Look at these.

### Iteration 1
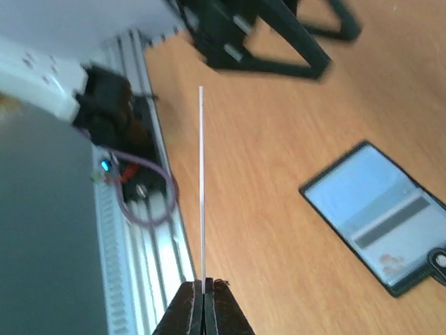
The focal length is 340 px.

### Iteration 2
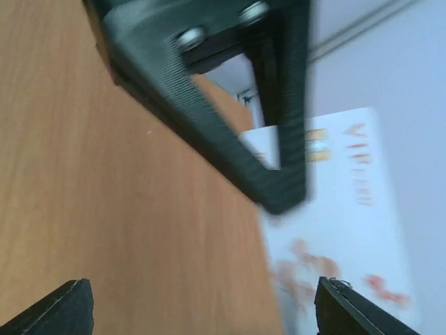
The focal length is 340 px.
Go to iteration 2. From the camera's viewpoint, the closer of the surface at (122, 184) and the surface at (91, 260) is the surface at (91, 260).
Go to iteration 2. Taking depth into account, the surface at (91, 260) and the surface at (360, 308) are 0.342m apart.
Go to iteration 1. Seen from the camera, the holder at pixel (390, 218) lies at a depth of 0.369m.
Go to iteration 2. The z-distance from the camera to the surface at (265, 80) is 0.129m.
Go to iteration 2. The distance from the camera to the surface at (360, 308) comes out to 0.077m.
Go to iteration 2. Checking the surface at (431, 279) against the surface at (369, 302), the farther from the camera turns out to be the surface at (431, 279).
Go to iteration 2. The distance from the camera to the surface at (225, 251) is 0.551m.
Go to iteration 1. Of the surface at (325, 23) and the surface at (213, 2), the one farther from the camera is the surface at (325, 23).
